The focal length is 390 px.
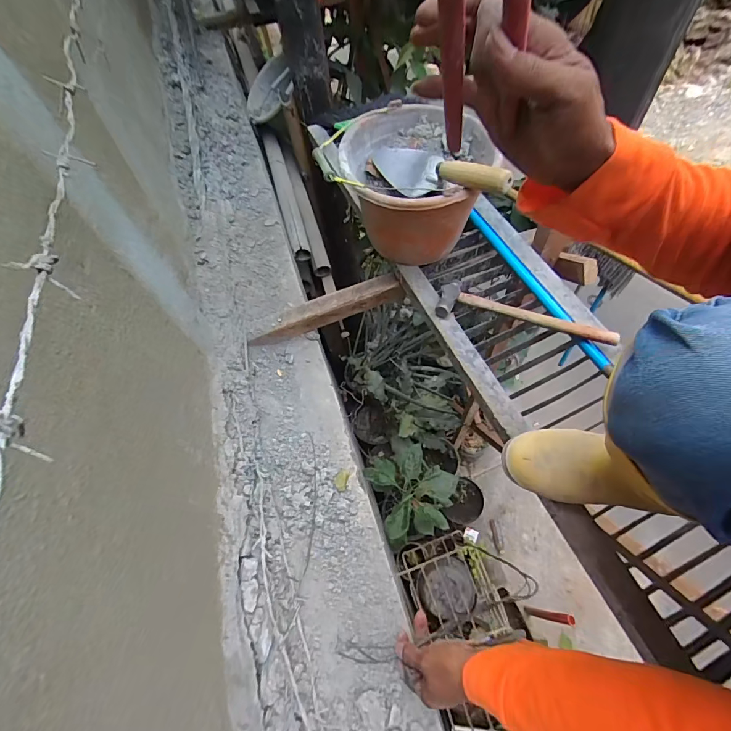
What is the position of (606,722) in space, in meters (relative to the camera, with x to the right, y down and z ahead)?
(0.194, 0.283, 0.318)

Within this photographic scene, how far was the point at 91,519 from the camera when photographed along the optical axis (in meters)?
0.288

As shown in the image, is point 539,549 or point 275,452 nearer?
point 275,452

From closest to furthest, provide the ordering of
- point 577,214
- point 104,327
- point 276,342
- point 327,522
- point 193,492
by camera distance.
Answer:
point 577,214 → point 104,327 → point 193,492 → point 327,522 → point 276,342

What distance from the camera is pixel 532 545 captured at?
2.354 m

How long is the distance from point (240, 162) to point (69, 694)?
45.87 inches

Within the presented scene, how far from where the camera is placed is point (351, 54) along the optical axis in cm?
186.2

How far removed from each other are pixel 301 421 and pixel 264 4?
57.94 inches

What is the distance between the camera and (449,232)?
674 millimetres

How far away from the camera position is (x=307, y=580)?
0.594 metres

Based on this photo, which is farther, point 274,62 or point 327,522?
point 274,62

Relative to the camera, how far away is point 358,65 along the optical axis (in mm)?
1921

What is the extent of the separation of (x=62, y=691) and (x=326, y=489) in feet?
1.462

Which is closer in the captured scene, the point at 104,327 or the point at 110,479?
the point at 110,479

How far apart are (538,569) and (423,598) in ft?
4.227

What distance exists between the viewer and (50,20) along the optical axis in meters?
0.450

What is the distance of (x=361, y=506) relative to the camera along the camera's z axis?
66.3 cm

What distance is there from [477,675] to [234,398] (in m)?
0.501

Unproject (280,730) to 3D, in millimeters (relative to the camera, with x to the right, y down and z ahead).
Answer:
(-95, 419, 483)

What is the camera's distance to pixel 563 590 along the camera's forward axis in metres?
2.200

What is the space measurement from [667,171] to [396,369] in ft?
5.699

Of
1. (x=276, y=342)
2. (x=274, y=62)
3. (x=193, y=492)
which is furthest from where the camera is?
(x=274, y=62)

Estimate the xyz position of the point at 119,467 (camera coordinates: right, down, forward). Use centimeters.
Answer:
(-20.1, 8.2, 33.8)
